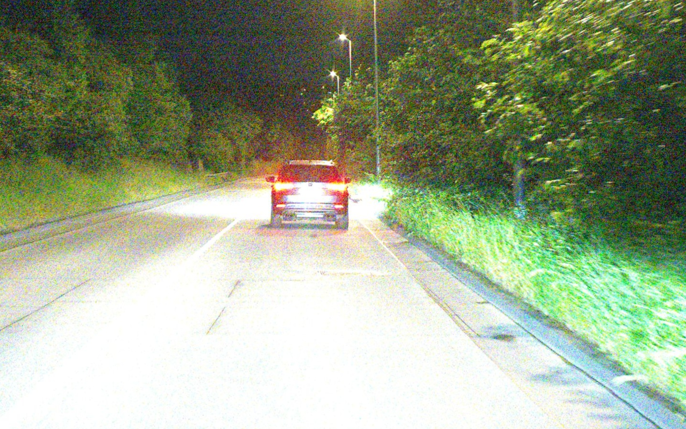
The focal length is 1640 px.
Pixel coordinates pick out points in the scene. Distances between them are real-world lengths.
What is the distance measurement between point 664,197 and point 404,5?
64.1 metres

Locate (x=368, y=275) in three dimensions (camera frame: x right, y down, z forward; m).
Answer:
(0.35, 0.82, 22.12)

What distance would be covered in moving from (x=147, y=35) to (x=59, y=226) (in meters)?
33.7

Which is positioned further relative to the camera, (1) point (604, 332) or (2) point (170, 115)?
(2) point (170, 115)

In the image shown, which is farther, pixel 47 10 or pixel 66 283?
pixel 47 10

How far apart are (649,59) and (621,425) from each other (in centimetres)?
249

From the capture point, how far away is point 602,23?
1081cm

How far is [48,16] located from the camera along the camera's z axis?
1783 inches

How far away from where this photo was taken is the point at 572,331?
13.7 meters

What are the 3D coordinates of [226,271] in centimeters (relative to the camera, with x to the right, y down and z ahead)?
(-161, 78, 2274)

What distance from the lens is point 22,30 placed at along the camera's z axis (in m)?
41.0

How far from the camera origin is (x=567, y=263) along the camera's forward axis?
50.7ft

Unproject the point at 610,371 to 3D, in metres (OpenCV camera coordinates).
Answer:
(1.85, 1.08, 11.43)

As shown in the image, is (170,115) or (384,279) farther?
(170,115)

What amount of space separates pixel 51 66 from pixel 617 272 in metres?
30.7

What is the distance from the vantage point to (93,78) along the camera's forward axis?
46075 mm

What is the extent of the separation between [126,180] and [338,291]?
33741mm

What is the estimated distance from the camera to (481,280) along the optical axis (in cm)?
2018

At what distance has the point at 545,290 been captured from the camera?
1570 centimetres

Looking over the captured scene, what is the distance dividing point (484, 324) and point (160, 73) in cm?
5378

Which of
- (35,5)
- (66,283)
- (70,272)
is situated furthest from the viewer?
(35,5)

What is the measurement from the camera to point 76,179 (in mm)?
41894

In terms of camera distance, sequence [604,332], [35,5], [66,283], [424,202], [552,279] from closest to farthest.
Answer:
[604,332] → [552,279] → [66,283] → [424,202] → [35,5]
